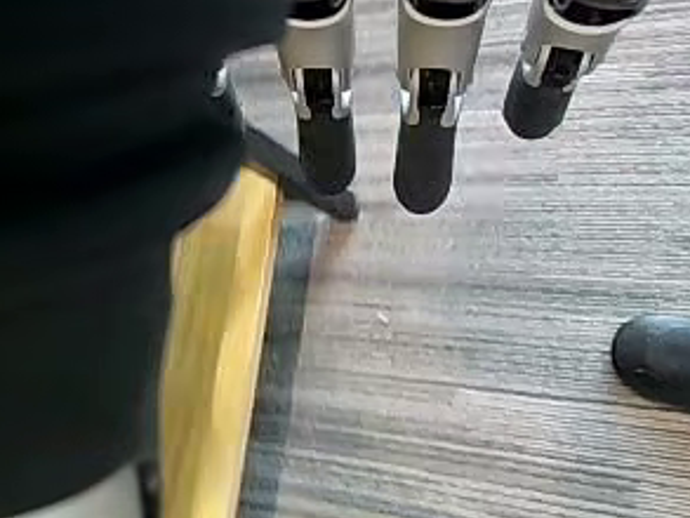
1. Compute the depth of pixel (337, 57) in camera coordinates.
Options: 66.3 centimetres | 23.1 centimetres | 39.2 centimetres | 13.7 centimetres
13.7 centimetres
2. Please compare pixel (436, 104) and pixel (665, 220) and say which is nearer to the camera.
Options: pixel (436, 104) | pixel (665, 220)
pixel (436, 104)
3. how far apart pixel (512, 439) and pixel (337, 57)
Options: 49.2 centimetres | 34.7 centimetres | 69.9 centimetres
49.2 centimetres
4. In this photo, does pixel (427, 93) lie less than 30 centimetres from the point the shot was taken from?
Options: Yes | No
Yes
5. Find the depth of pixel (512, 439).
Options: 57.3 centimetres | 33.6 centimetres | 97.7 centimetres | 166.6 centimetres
57.3 centimetres
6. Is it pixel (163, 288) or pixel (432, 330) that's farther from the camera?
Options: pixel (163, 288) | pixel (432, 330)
pixel (432, 330)
